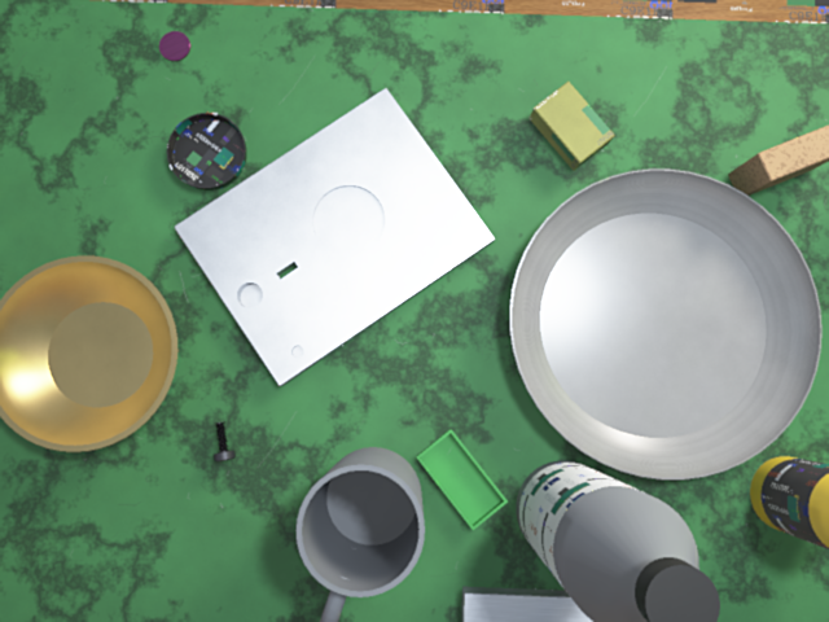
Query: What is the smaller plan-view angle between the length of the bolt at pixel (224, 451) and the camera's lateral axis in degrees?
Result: 80
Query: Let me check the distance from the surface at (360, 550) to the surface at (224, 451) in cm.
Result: 11.8
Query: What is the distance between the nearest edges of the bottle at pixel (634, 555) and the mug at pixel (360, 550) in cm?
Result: 6.8
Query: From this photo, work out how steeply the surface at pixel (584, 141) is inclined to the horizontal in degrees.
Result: 0
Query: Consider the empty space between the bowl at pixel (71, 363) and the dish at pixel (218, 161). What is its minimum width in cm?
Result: 7.6
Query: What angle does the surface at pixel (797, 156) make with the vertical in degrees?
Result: 90
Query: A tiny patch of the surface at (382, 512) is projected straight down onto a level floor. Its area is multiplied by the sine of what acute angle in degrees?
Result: 90
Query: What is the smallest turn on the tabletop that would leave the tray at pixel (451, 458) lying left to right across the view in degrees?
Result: 52
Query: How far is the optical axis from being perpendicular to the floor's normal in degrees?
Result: 83
